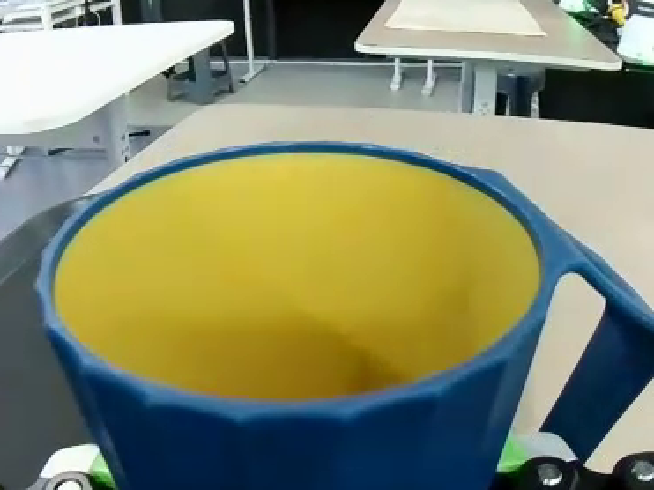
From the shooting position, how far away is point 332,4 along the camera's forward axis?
4181mm

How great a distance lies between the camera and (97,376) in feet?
0.232

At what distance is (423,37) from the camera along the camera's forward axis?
1401mm

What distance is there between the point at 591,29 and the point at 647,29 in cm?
37.3

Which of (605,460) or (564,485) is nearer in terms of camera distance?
(564,485)

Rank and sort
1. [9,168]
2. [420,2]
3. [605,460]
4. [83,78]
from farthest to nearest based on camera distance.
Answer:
[9,168] > [420,2] > [83,78] > [605,460]

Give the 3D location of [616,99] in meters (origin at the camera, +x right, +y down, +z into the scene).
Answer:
(0.688, -0.336, 1.379)

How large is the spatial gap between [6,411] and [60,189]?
8.541 ft

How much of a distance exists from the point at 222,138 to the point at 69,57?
1.771 ft

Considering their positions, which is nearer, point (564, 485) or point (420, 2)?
point (564, 485)

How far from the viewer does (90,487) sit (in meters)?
0.095

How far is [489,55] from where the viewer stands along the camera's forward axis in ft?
4.197

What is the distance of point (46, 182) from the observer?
2.696m

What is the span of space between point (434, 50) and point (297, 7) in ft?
10.570

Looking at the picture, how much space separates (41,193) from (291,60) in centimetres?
236.4

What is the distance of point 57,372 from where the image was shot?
0.822ft

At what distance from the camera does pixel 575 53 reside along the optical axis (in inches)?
51.02

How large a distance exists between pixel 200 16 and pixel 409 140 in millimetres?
4533

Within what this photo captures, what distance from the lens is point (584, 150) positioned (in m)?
0.478

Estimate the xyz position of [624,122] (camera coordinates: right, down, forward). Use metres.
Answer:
(0.713, -0.284, 1.391)

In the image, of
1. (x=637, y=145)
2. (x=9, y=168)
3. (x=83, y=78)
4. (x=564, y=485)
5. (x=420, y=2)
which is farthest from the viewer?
(x=9, y=168)

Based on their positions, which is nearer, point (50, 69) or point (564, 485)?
point (564, 485)

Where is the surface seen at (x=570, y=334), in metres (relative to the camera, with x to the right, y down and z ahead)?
(0.110, 0.041, 0.274)
